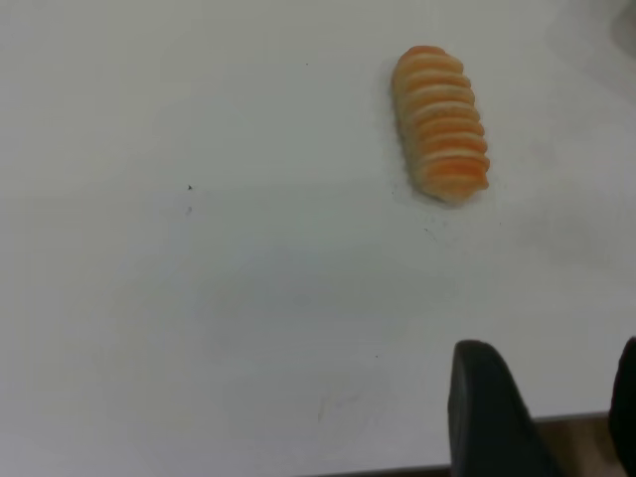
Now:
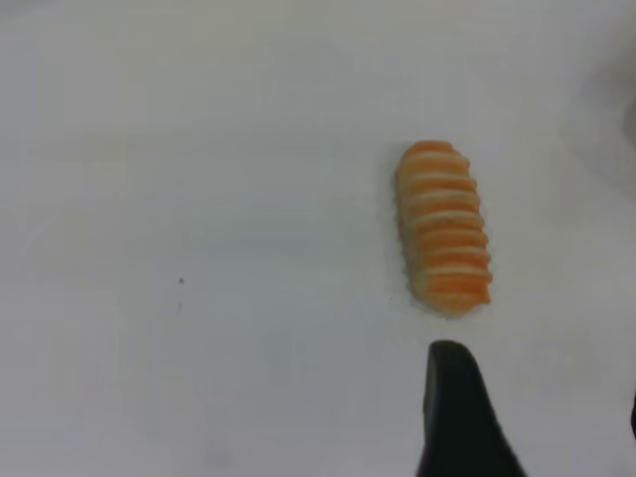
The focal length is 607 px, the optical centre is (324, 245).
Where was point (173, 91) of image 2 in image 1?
[174, 22]
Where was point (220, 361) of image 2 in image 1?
[230, 254]
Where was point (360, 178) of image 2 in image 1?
[357, 89]
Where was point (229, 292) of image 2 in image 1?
[236, 194]
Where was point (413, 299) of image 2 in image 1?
[415, 193]
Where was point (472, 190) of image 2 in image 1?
[467, 87]
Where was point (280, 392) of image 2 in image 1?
[290, 279]
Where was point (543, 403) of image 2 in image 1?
[546, 278]
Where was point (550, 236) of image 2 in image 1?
[544, 131]
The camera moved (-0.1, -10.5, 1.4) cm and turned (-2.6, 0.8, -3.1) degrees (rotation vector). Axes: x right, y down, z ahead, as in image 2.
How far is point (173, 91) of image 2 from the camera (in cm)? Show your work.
Same point in image 1: (174, 22)
Lens distortion: small
With the camera's turn undone = (174, 22) rotated by (2.6, -0.8, 3.1) degrees = (175, -19)
Parallax in y = -19 - 91 = -110 px
Pixels from centre = -19 - 245 = -264 px
Depth = (focal length * move down - pixels from centre * move ahead) / parallax = (607 * (-10.5) - (-264) * 1.4) / (-110) = (-6373.5 - (-369.6)) / (-110) = -6003.9 / (-110) = 54.6 cm
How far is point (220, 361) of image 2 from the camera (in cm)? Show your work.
Same point in image 1: (230, 254)
Lens distortion: small
With the camera's turn undone = (230, 254) rotated by (2.6, -0.8, 3.1) degrees = (222, 221)
Parallax in y = 221 - 361 = -140 px
Pixels from centre = 221 - 245 = -24 px
Depth = (focal length * move down - pixels from centre * move ahead) / parallax = (607 * (-10.5) - (-24) * 1.4) / (-140) = (-6373.5 - (-33.6)) / (-140) = -6339.9 / (-140) = 45.3 cm
